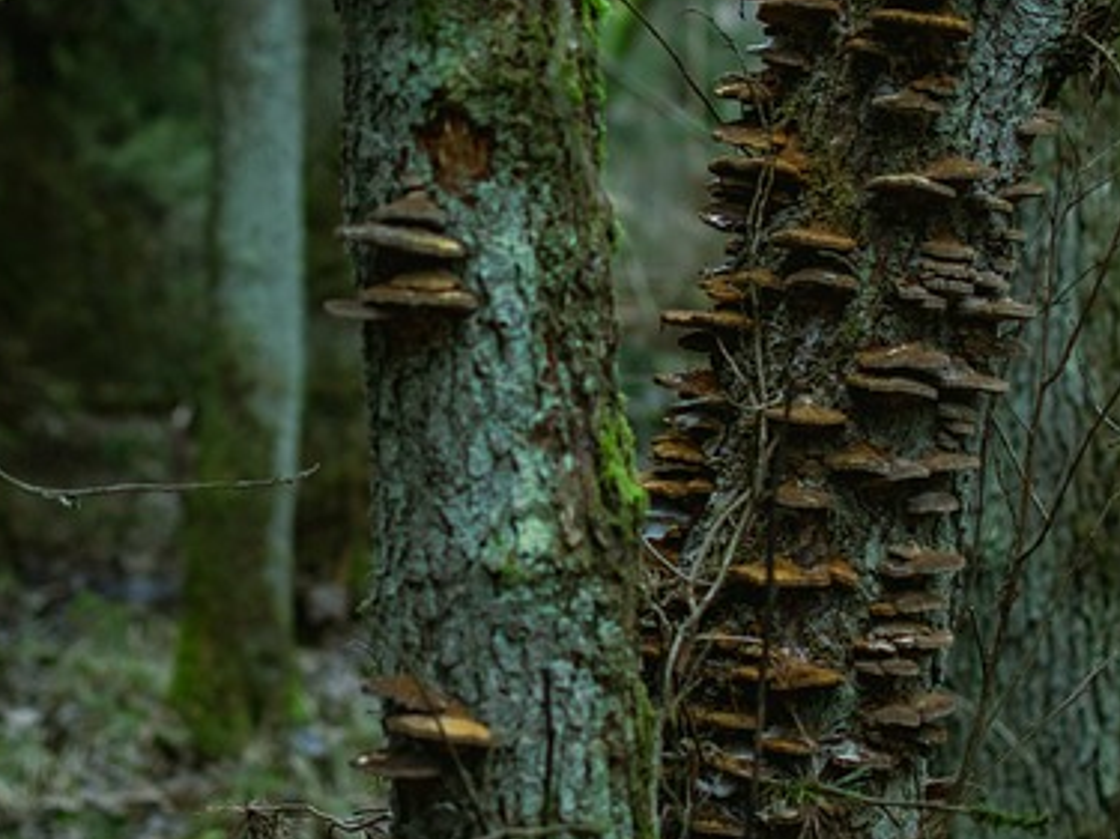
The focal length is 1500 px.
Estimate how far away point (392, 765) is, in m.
2.182
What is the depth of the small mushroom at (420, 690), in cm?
217.9
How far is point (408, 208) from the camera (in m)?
2.145
